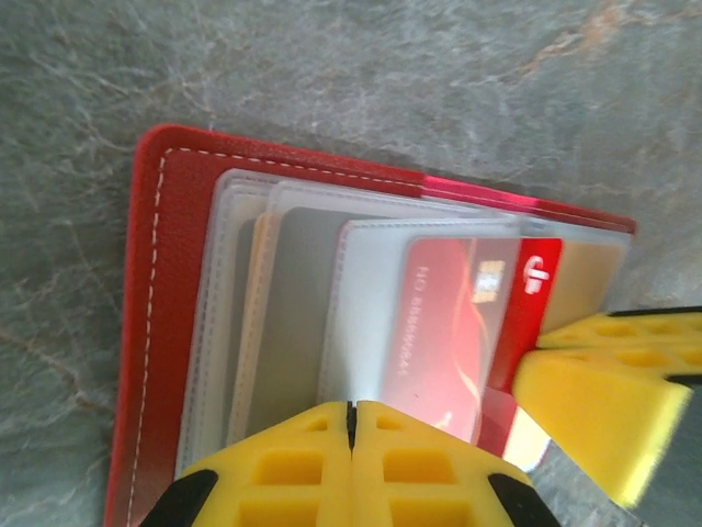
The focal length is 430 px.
Compute the x-y correction (gripper frame, no approach) needed to point the gripper at the red card holder at (181,159). Use metres. No need to be exact. Tell me briefly.
=> Approximately 0.03 m to the left and 0.06 m up.
how far is the red credit card at (456,280) in front of gripper along the direction its pointing
Use metres. No need to be exact. Tell me briefly.
=> 0.02 m from the fingertips.
Should the TCP slide left or right to align with the red credit card at (456,280)? Answer in a sentence.
=> I'd say right.
